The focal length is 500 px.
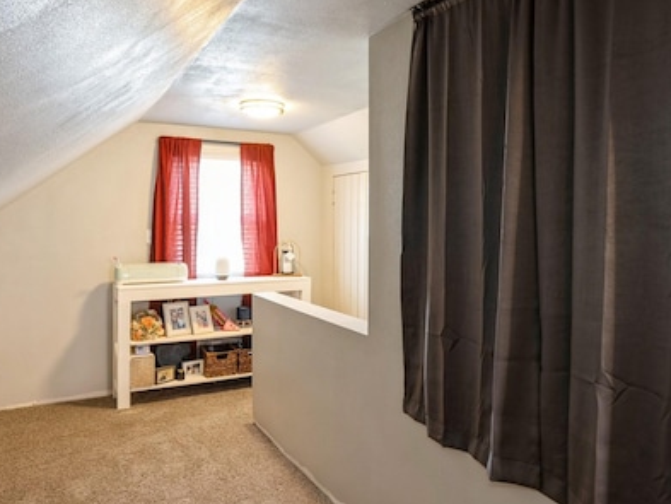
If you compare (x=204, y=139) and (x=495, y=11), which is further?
(x=204, y=139)

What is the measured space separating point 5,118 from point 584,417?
1.52 metres

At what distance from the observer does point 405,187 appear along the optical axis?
5.95 ft

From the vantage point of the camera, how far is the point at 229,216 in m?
4.46

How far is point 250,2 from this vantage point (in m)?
1.78

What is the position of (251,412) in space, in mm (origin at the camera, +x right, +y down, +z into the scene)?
(-572, 1100, 3560)

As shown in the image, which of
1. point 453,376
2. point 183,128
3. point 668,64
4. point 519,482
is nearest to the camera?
point 668,64

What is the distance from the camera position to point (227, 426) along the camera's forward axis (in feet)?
11.0

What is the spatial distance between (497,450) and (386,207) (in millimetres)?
963

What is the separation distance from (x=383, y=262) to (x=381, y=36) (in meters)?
0.92

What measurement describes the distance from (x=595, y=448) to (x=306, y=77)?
2251mm

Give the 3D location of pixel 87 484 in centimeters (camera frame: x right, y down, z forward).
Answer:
(-124, 116, 264)

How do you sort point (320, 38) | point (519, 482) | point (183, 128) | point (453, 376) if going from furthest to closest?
1. point (183, 128)
2. point (320, 38)
3. point (453, 376)
4. point (519, 482)

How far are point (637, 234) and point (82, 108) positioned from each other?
1628 millimetres

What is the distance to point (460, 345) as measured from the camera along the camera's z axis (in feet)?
5.35

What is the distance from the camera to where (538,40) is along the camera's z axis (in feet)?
4.20

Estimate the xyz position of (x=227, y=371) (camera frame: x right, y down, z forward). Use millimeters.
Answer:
(-850, 941, 4092)

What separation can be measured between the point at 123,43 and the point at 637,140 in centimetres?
117

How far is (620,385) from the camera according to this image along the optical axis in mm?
1137

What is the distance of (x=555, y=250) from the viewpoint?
4.21 feet

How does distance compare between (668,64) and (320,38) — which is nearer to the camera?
(668,64)

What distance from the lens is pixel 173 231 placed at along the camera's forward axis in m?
4.11

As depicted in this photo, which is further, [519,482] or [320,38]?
[320,38]
